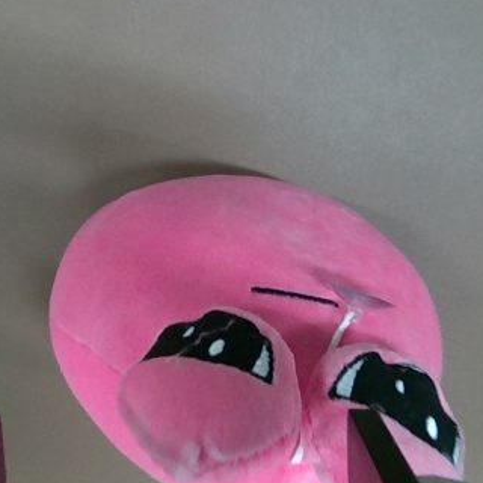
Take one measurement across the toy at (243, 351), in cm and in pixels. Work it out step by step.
Actual size ≈ 16.4 cm
Opposite edges: (73, 392), (431, 306)
Apparent size = sqrt((431 - 73)^2 + (392 - 306)^2) = 368 px
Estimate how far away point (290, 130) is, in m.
0.33
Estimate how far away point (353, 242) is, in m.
0.25
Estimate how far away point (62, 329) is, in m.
0.25
